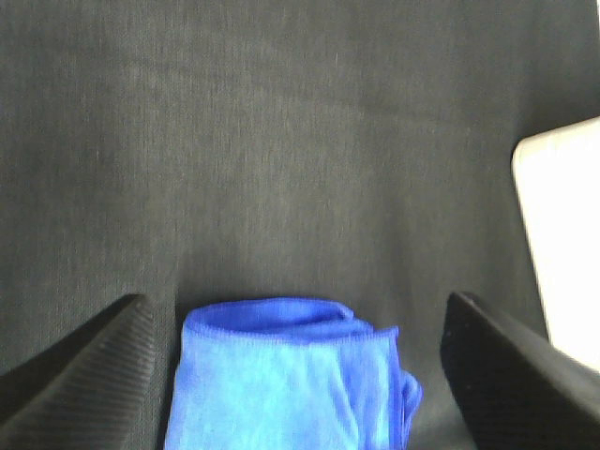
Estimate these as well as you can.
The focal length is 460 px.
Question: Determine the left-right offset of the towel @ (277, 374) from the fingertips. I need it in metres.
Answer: 0.010 left

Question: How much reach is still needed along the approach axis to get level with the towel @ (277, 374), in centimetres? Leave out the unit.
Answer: 12.0

